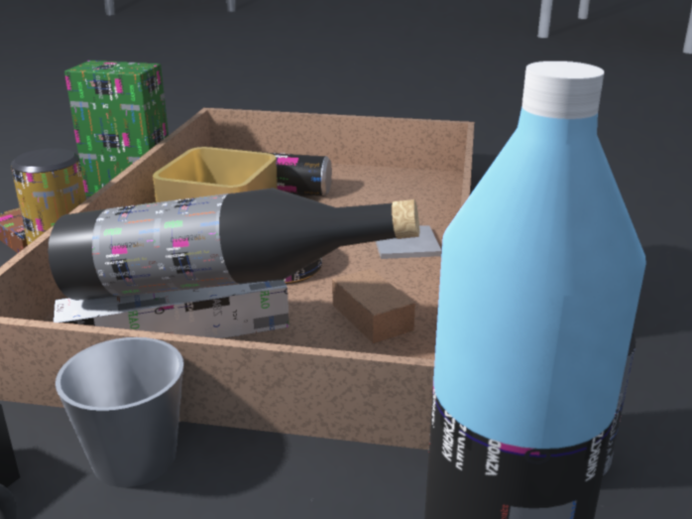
From this vantage point, how far off is the cup near (129,430)? -> 19.1 inches
From this vantage point, how far off is the bottle near (532,328)? -> 11.7 inches
From this vantage point, how far off is the box near (115,116)? -> 36.4 inches
From this vantage point, how far off is the tile near (410,246)? -> 32.7 inches
From this vantage point, how far off is the point at (87,160)? -> 37.8 inches
